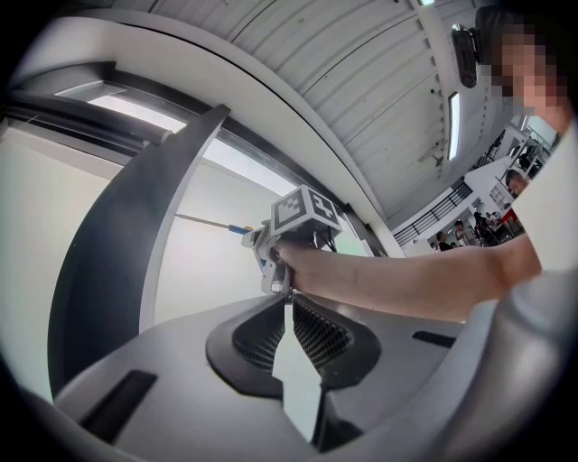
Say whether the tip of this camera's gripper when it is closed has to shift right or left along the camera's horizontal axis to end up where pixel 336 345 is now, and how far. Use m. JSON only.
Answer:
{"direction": "right", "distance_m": 0.019}

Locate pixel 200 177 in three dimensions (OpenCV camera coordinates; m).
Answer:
(-0.270, -0.159, 0.367)

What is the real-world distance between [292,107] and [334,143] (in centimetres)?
52.1

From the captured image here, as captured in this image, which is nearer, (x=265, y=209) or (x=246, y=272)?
(x=246, y=272)

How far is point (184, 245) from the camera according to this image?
237 mm

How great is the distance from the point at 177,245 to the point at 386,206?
10.797 ft

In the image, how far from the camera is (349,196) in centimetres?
162.8

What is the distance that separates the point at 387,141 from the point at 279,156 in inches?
58.31

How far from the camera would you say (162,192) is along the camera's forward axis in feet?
0.491

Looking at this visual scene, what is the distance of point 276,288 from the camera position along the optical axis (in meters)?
0.212

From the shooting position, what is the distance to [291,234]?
0.710 ft

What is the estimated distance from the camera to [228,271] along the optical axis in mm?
277

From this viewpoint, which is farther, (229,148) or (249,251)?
(229,148)

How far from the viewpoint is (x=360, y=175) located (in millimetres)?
1502

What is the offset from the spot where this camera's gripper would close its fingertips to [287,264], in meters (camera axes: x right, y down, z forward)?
(-0.007, 0.003, 0.096)

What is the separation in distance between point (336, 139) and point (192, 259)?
4.570 feet

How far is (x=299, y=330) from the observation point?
94 millimetres

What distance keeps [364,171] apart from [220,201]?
196.7cm

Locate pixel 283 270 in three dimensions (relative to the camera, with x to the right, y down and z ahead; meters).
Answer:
(-0.007, 0.066, 0.210)

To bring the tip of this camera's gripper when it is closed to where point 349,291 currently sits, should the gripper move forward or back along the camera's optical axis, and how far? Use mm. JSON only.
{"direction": "forward", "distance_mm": 37}

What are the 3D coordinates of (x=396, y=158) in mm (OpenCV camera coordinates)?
(1594, -1034, 1558)

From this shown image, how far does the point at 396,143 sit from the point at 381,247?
1607 millimetres

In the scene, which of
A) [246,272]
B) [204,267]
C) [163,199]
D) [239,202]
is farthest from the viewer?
[239,202]

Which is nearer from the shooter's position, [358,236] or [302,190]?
[302,190]

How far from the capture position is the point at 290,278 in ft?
0.660

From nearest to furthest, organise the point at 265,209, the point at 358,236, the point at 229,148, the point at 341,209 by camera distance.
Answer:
the point at 265,209, the point at 229,148, the point at 358,236, the point at 341,209

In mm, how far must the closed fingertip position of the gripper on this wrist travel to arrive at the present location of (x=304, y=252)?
87
